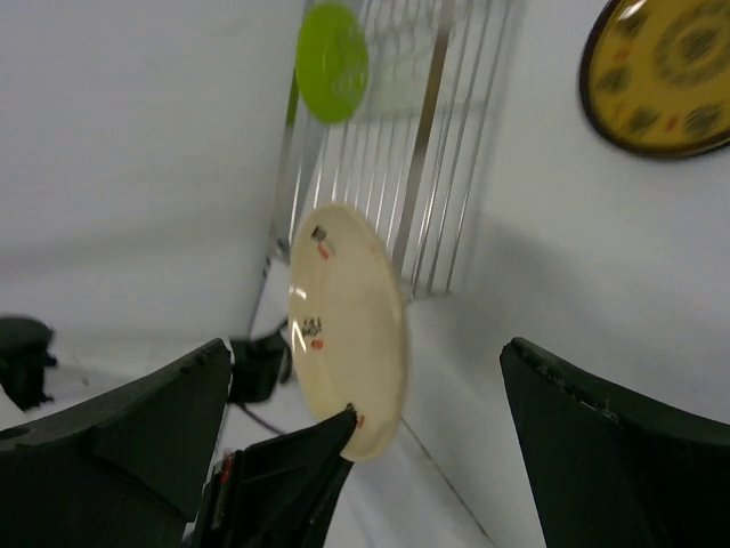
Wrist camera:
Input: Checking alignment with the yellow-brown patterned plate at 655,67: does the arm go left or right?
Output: right
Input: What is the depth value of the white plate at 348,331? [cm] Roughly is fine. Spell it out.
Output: twenty-seven centimetres
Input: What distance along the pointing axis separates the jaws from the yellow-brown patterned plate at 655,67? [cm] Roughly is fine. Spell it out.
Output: twenty-three centimetres
